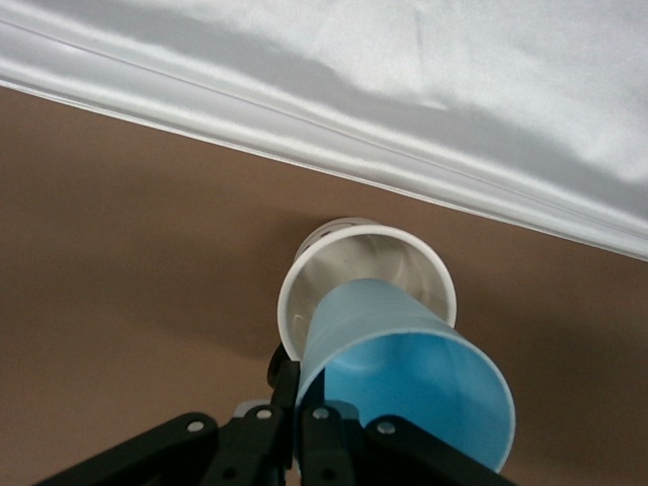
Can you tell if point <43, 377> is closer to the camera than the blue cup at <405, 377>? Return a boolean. false
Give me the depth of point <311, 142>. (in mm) 267 millimeters
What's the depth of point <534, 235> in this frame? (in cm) 29.0 centimeters
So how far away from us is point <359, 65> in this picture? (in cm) 26.1 centimeters
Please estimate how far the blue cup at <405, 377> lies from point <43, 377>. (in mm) 275 millimeters
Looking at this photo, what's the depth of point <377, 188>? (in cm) 28.0 centimeters
